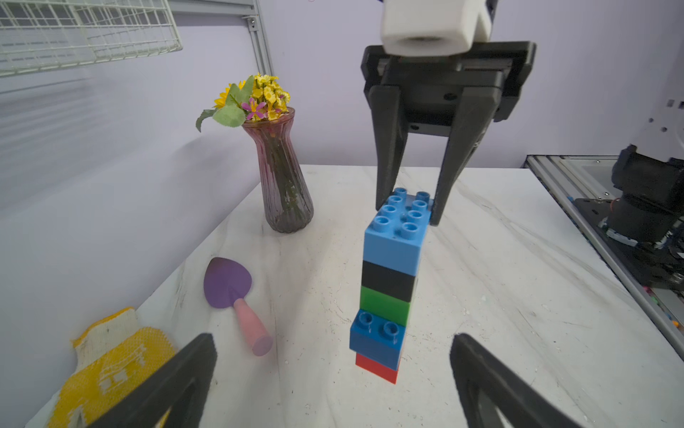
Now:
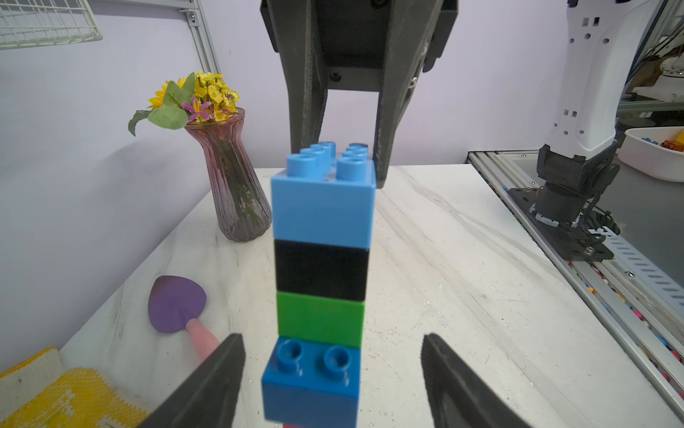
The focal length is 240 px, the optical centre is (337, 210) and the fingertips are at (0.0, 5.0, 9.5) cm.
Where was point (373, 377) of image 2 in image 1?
[404, 379]
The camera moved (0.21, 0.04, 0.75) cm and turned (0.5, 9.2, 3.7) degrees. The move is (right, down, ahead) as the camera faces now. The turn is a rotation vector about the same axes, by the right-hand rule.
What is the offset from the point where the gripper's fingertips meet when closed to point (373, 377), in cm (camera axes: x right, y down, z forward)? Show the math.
In image 1: (404, 379)
Lens distortion: small
Corrected for the turn = (404, 379) rotated by (-0.5, -9.2, -3.7) degrees = (375, 373)
Parallax in y = 373 - 377 = -4 px, too small to triangulate
Depth by eye ≈ 27.2 cm
Right of the camera ≈ 4.1 cm
Down from the camera ≈ 17.7 cm
Offset = (right, down, depth) - fingertips = (4.1, 17.7, 27.2) - (0.0, 5.0, 9.5) = (4.1, 12.7, 17.7) cm
Between the fingers? no
